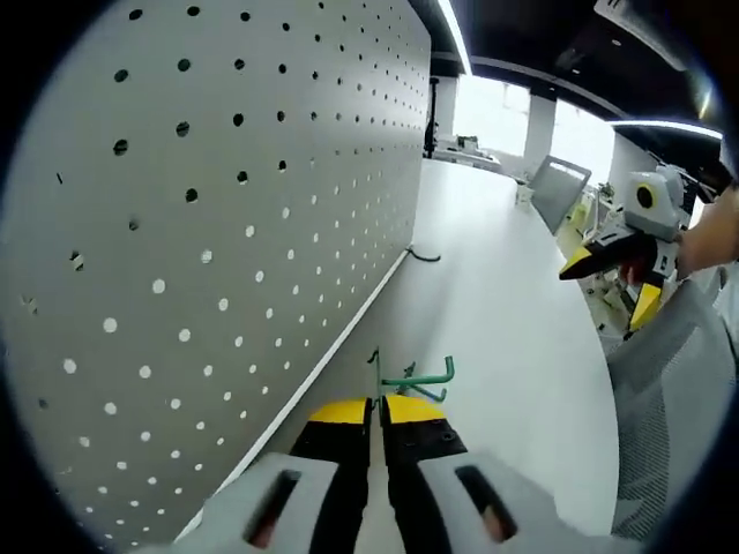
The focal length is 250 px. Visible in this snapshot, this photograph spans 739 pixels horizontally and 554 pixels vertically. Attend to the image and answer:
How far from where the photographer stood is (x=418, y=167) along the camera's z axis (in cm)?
33.6

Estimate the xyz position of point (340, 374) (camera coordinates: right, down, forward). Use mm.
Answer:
(-30, 87, 217)

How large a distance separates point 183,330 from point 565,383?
1.108ft

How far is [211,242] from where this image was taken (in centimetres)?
8.5

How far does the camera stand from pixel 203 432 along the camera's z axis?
0.307ft

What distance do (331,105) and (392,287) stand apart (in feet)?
0.808

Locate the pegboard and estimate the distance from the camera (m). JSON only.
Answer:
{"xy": [231, 231], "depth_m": 0.093}

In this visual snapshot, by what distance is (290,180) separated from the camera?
0.117 meters

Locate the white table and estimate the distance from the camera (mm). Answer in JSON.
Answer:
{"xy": [508, 335], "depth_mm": 263}

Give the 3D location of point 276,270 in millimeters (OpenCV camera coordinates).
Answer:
(-54, -6, 130)

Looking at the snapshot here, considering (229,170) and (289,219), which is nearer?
(229,170)

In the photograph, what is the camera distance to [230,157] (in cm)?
7.8

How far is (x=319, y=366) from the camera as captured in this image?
217 mm

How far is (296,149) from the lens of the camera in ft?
0.364

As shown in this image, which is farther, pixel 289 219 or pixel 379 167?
pixel 379 167

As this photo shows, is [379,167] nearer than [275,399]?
No

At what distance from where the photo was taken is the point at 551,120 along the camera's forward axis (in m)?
3.263

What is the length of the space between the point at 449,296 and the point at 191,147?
0.321 meters

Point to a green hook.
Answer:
(412, 380)

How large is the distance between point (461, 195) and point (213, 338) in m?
0.859
